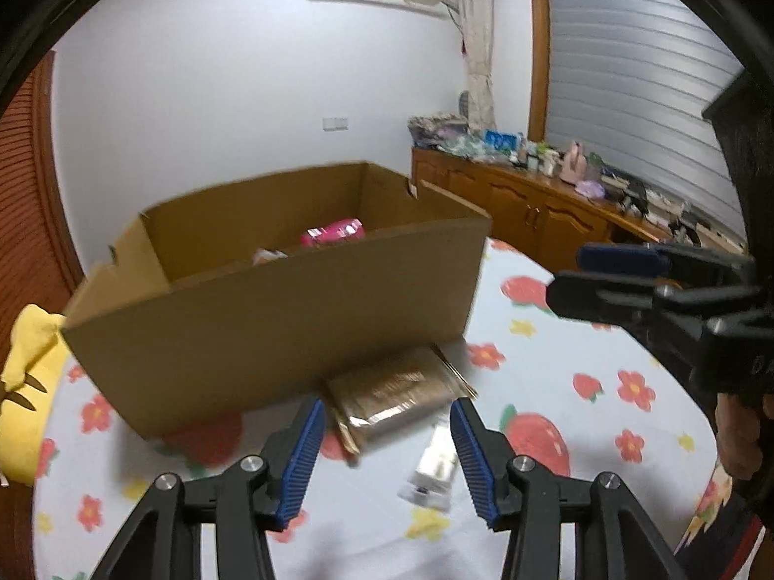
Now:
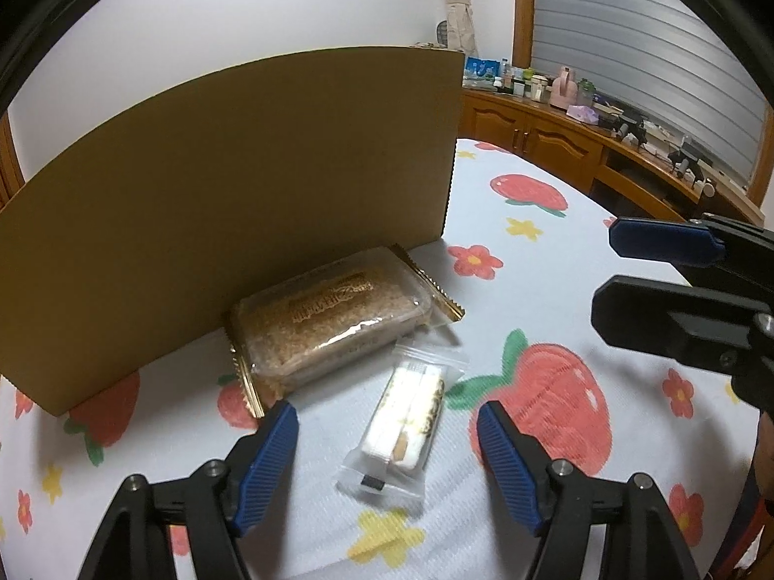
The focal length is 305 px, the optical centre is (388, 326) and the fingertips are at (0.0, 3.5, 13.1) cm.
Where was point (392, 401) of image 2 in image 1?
[434, 444]
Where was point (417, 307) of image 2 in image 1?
[449, 389]
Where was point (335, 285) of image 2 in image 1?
[398, 373]
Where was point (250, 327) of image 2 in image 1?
[343, 396]
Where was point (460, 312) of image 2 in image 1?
[474, 393]
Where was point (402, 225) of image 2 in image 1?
[439, 331]
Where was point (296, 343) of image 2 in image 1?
[375, 407]
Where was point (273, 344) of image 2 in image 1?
[360, 408]
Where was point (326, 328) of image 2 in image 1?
[393, 399]
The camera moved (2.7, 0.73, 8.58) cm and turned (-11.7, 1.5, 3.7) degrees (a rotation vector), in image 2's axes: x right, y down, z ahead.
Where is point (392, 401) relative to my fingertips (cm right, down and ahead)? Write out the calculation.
In image 1: (434, 444)
Lens distortion: too large to triangulate
Depth ≈ 11.3 cm
Right of the camera = (x - centre x) · depth / focal length = (392 - 388) · 11.3 / 305 = 0.1 cm
Down from the camera = (y - centre y) · depth / focal length = (401 - 326) · 11.3 / 305 = 2.8 cm
From the fingertips = (right, down, depth) - fingertips = (0.1, 2.8, 11.3) - (0.0, 3.5, 13.1) = (0.1, -0.7, -1.8) cm
Would the fingertips close on that exact spot? maybe
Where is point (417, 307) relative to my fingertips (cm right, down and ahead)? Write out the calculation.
In image 1: (449, 389)
Lens distortion: too large to triangulate
Depth ≈ 13.2 cm
Right of the camera = (x - centre x) · depth / focal length = (417 - 388) · 13.2 / 305 = 1.3 cm
Down from the camera = (y - centre y) · depth / focal length = (307 - 326) · 13.2 / 305 = -0.8 cm
From the fingertips = (right, down, depth) - fingertips = (1.3, -0.8, 13.2) - (0.0, 3.5, 13.1) = (1.3, -4.3, 0.1) cm
Would the fingertips close on that exact spot? no
